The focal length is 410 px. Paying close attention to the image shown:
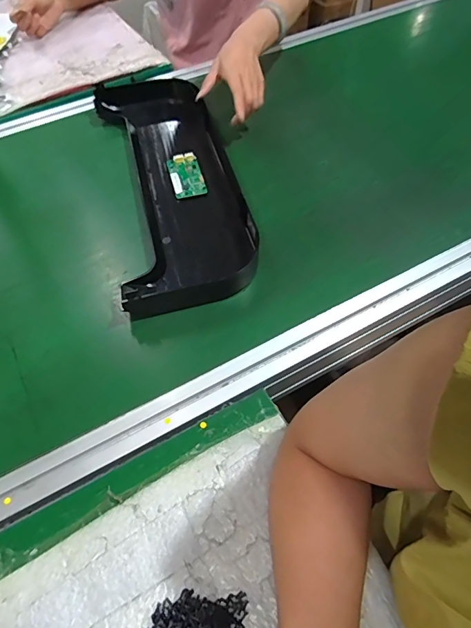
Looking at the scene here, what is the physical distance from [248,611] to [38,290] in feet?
1.457

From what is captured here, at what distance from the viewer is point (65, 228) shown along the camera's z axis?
63.4cm

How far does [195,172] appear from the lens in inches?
25.69

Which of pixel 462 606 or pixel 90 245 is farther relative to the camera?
pixel 90 245

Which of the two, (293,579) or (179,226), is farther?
(179,226)

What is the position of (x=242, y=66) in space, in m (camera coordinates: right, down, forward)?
(0.010, -0.387, 0.645)

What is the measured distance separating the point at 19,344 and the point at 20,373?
0.130 ft

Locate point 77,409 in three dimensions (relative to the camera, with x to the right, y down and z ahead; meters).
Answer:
(-0.184, 0.111, 0.480)

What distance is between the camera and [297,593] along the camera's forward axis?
0.289m

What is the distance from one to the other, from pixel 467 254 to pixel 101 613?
0.583m

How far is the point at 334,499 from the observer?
326mm

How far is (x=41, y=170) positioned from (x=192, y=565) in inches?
25.31

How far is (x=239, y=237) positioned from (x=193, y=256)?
0.070 m

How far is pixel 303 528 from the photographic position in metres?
0.313

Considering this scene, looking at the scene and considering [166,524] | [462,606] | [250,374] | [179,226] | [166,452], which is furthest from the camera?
[179,226]

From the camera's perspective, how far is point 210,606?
0.340m

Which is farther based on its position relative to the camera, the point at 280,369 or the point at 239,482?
the point at 280,369

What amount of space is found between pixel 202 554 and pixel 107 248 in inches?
16.18

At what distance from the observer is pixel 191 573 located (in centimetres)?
35.6

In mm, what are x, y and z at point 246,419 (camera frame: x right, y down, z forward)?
(11, 112, 437)

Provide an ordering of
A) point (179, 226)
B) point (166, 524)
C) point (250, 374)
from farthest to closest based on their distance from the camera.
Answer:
point (179, 226)
point (250, 374)
point (166, 524)

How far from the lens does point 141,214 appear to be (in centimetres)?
61.4

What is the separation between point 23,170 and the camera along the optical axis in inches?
27.30
